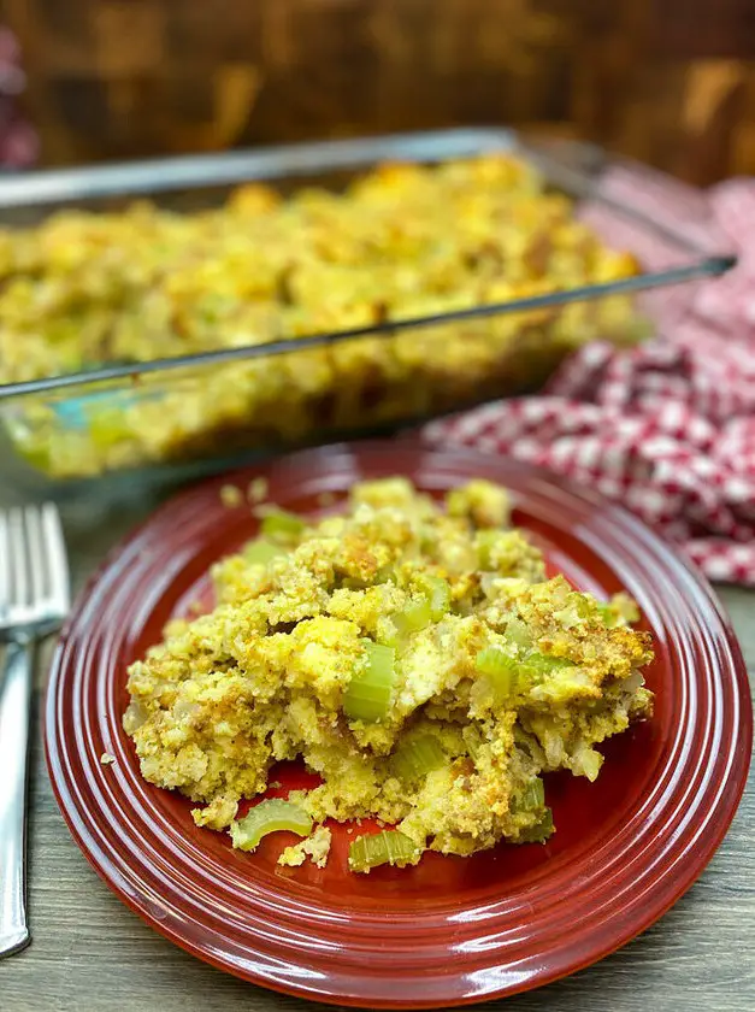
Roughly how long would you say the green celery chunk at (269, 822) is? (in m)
Approx. 0.019 meters

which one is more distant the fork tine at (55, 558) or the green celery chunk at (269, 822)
The fork tine

